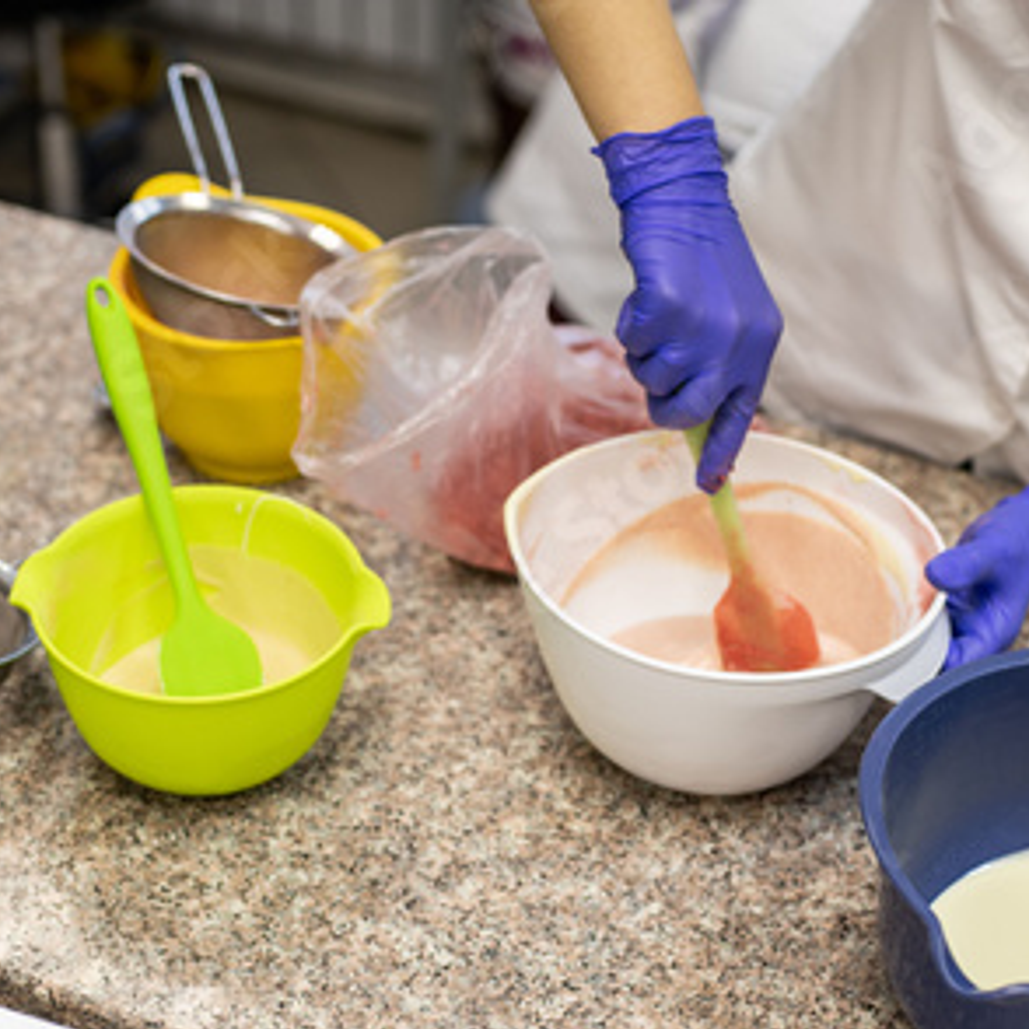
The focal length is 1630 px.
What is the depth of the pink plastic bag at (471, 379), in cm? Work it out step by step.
Opposite edges: (298, 422), (650, 424)
True size ≈ 26.9 cm
Size in the image = √((650 - 298)² + (424 - 422)²) = 352 px
Distance = focal length · true size / size in the image = 1630 · 26.9 / 352 = 124.6 cm
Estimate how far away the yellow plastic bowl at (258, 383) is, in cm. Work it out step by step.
Opposite edges: (298, 199), (202, 476)
True size ≈ 22.7 cm
Size in the image = √((298 - 202)² + (476 - 199)²) = 293 px
Distance = focal length · true size / size in the image = 1630 · 22.7 / 293 = 126.3 cm
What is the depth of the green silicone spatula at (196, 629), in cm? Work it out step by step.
Opposite edges: (107, 282), (191, 698)
True size ≈ 28.5 cm
Size in the image = √((191 - 107)² + (698 - 282)²) = 424 px
Distance = focal length · true size / size in the image = 1630 · 28.5 / 424 = 109.6 cm
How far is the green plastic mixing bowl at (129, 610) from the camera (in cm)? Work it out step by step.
Opposite edges: (10, 603), (390, 603)
True size ≈ 26.3 cm
Size in the image = 390 - 10 = 380 px
Distance = focal length · true size / size in the image = 1630 · 26.3 / 380 = 112.8 cm
